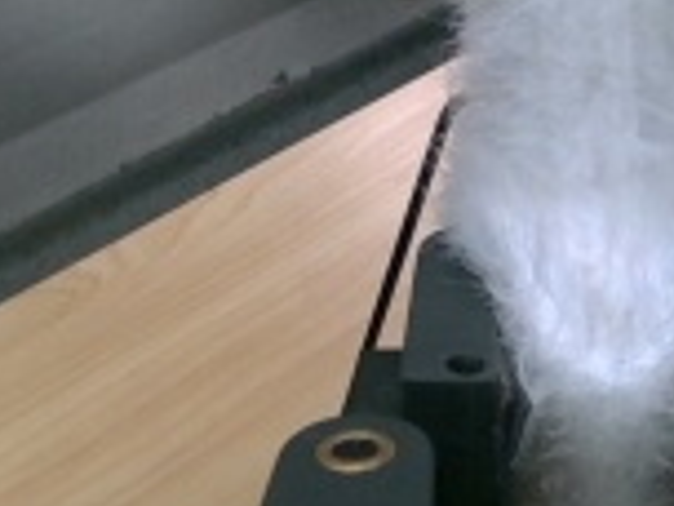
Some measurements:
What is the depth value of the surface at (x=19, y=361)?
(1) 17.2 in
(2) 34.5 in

1

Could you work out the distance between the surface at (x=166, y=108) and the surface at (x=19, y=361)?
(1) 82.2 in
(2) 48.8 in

2

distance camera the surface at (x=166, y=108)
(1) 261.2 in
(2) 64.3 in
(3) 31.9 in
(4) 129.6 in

2

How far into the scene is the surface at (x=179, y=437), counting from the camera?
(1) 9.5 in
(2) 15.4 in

2

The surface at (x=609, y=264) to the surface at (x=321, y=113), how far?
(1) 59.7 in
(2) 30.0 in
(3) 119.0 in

1

